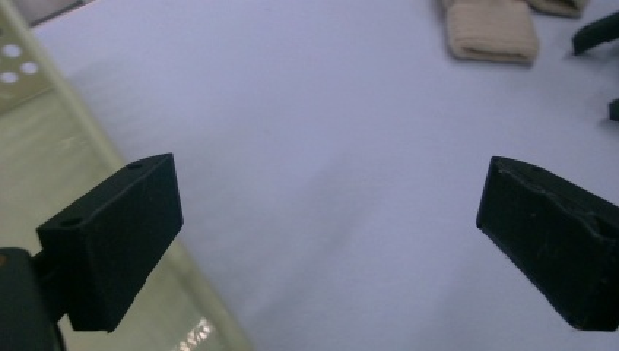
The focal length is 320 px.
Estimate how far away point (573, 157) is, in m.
0.232
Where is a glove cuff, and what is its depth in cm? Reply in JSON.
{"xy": [491, 32], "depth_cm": 26.4}
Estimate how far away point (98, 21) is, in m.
0.302
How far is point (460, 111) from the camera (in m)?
0.250
